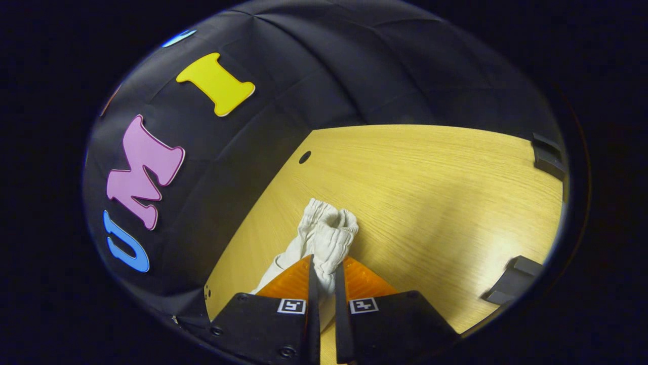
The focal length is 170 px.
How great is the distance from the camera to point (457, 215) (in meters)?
0.125

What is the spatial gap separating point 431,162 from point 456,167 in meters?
0.039

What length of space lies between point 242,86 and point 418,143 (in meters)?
0.541

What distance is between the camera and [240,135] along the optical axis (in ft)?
1.487

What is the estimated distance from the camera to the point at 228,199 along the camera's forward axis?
502 mm

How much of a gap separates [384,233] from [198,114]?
581 mm

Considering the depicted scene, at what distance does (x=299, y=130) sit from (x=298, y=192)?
332 mm

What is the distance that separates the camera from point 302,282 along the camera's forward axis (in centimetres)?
8.8

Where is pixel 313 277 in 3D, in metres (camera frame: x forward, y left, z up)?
(0.095, 0.008, -0.071)

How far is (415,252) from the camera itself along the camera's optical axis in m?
0.138

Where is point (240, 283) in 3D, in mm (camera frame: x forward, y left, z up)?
(326, 236, -306)

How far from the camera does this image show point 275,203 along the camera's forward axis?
45.0 centimetres

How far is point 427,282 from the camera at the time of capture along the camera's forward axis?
107 millimetres

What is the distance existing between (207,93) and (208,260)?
741 millimetres

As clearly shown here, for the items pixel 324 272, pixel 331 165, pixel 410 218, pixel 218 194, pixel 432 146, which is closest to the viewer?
pixel 324 272

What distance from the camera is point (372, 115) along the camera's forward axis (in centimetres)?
56.8

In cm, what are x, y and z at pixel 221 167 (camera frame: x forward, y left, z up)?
(45.1, 34.2, 7.3)

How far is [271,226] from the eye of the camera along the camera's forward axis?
38.6cm

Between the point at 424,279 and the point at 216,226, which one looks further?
the point at 216,226

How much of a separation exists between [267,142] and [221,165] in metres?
0.185

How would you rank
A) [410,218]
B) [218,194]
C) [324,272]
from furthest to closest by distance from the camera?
1. [218,194]
2. [410,218]
3. [324,272]

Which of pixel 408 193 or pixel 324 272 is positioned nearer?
pixel 324 272

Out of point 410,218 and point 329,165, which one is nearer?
point 410,218
